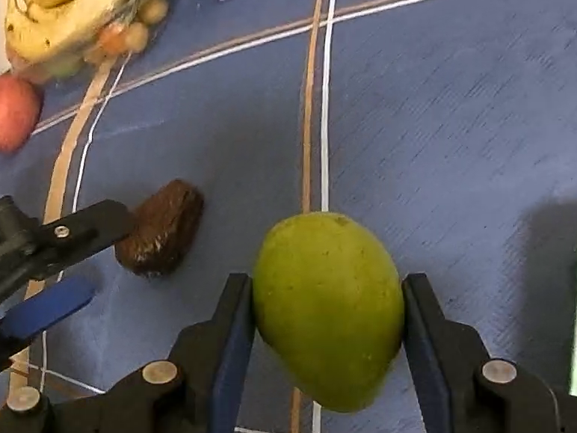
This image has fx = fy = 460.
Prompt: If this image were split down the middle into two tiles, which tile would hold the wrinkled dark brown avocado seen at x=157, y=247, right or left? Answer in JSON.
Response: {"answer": "left"}

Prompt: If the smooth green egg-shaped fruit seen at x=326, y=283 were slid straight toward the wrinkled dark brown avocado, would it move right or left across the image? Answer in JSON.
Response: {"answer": "left"}

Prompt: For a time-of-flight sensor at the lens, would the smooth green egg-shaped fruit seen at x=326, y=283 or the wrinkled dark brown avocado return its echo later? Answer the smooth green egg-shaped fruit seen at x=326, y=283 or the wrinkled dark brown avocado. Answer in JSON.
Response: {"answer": "the wrinkled dark brown avocado"}

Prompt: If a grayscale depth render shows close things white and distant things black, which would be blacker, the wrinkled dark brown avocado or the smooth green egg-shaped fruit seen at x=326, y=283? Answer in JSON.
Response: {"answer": "the wrinkled dark brown avocado"}

